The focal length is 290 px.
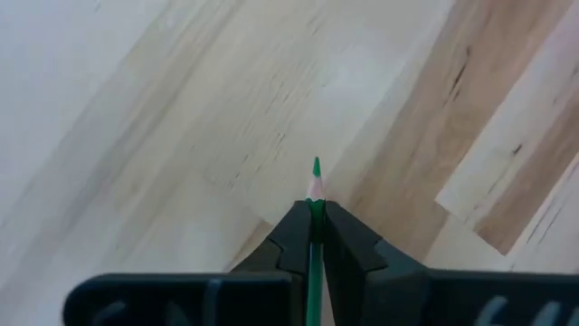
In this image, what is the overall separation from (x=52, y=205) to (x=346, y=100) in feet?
0.376

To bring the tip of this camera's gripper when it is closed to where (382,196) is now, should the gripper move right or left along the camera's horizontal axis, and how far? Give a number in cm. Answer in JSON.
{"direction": "right", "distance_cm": 2.7}

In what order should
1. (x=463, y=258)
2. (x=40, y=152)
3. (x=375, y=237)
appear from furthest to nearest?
(x=463, y=258) → (x=40, y=152) → (x=375, y=237)

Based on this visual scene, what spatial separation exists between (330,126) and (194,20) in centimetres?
6.4

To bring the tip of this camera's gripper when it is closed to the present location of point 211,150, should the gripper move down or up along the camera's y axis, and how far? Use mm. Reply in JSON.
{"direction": "up", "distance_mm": 25}

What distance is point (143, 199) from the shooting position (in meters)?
0.107

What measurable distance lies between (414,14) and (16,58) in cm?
14.7

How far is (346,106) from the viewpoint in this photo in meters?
0.115

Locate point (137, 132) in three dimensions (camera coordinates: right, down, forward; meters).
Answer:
(-0.056, -0.012, 0.106)

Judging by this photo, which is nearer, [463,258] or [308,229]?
[308,229]

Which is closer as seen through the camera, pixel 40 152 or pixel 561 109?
pixel 40 152

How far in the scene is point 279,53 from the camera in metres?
0.111

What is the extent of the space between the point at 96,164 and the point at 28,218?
3.0 centimetres

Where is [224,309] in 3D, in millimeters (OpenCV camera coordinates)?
(-8, 17, 34)

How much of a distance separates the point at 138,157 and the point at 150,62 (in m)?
0.034

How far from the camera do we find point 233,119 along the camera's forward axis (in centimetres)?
11.0

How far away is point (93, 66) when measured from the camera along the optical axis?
10.3 cm

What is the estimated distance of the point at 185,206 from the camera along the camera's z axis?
0.359 feet

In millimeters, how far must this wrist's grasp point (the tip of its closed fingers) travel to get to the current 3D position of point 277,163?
25

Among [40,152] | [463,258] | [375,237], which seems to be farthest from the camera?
[463,258]

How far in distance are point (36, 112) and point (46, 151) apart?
1.4 cm

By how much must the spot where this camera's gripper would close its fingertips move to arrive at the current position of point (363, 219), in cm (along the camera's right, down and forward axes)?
(1.9, 0.3, 0.9)

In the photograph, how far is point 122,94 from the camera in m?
0.105

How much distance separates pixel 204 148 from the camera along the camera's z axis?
109 millimetres

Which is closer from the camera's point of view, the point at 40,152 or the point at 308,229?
the point at 308,229

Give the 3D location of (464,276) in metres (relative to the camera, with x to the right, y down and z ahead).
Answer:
(0.021, 0.014, 0.035)

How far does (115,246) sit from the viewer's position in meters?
0.107
